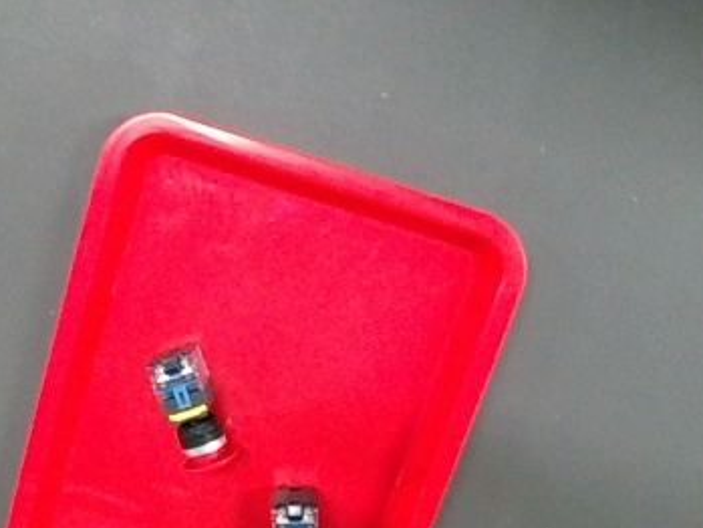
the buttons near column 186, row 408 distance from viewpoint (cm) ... 47
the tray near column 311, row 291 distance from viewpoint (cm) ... 50
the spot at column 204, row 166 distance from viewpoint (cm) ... 49
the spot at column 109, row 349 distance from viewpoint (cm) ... 50
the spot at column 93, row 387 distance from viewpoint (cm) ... 50
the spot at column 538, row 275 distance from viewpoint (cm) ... 51
